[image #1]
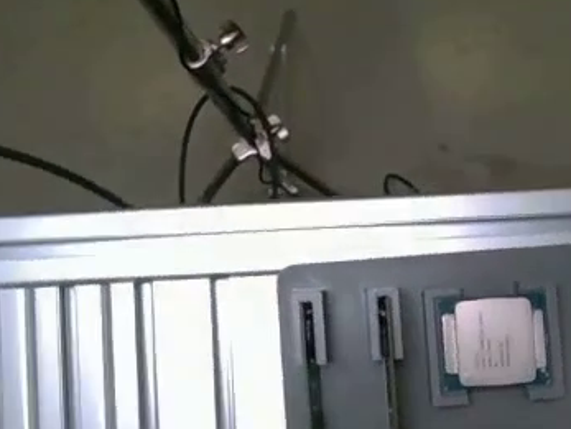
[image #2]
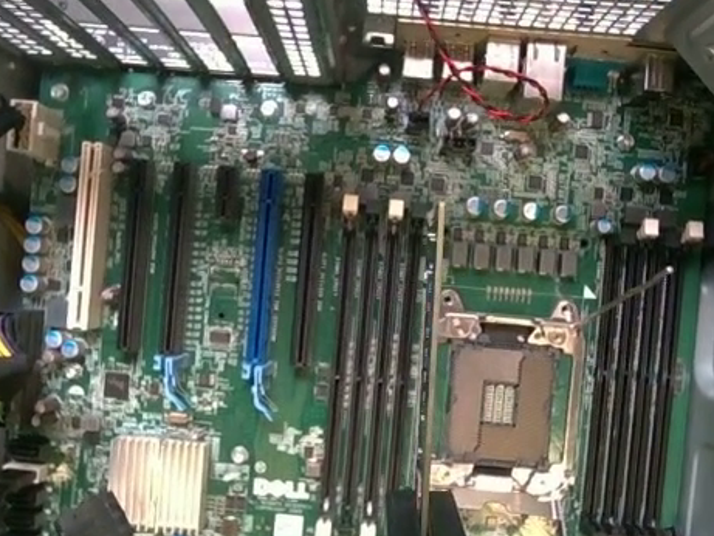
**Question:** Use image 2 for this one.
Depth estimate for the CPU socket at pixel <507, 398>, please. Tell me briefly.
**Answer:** 11.3 inches.

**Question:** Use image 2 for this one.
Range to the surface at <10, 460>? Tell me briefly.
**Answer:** Its depth is about 11.4 inches.

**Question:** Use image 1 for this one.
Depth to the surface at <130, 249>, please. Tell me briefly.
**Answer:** Roughly 13.8 inches.

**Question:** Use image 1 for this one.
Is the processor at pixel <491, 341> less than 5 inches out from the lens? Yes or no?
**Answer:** no

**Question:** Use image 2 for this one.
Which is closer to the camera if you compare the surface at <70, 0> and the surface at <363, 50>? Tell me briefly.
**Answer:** Closer: the surface at <70, 0>

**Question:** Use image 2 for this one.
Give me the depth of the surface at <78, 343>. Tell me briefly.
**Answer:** Approximately 11.5 inches.

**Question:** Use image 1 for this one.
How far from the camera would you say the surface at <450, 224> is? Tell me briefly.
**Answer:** 13.2 inches from the camera.

